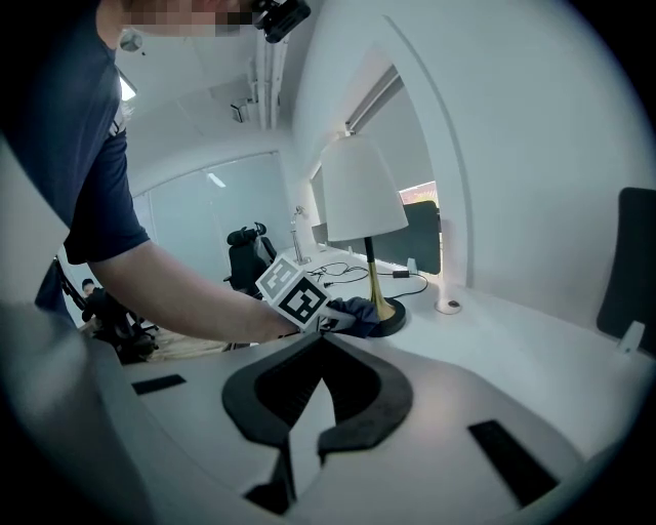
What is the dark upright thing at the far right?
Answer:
It is a dark, rounded panel standing at the edge of the white desk.
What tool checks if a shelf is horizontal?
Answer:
A spirit level
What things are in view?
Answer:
There is a table lamp, cables, a white desk, office chairs, dark panels, a marker cube and people.
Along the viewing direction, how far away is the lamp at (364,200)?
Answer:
22.8 centimetres
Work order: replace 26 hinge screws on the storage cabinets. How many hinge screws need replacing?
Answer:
26 screws
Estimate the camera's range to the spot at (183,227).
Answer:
198.6 centimetres
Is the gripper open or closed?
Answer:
It's open.
